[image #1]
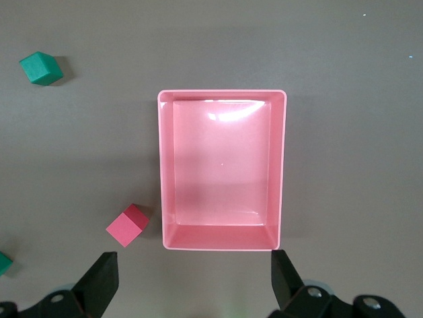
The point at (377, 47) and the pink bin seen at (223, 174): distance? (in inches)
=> 16.8 inches.
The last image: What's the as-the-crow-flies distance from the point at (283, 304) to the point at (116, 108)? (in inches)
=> 22.2 inches.
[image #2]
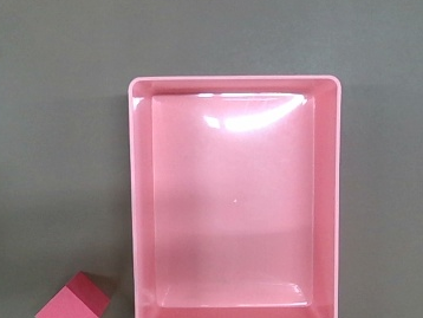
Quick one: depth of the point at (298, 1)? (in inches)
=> 23.5 inches.
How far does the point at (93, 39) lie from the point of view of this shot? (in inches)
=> 24.1 inches.
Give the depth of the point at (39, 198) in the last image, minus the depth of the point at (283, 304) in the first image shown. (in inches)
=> 20.2 inches.
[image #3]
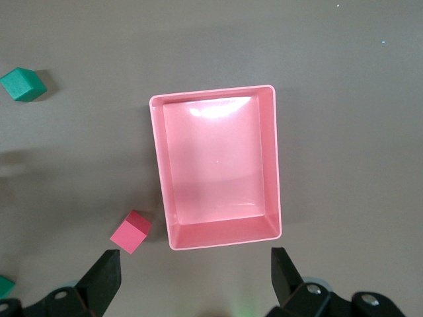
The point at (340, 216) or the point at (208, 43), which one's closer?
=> The point at (208, 43).
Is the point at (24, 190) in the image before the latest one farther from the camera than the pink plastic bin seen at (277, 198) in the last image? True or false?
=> True.
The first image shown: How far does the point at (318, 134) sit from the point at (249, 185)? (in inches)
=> 7.5 inches.
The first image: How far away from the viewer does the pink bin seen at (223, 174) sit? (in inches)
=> 23.9 inches.
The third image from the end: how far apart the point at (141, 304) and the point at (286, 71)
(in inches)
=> 26.6 inches.
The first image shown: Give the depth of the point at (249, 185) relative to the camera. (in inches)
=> 23.9 inches.
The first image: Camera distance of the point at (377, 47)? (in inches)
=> 21.4 inches.
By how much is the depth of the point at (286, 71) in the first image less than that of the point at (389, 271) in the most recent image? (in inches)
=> 5.0 inches.
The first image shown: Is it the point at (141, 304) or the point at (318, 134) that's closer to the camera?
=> The point at (318, 134).
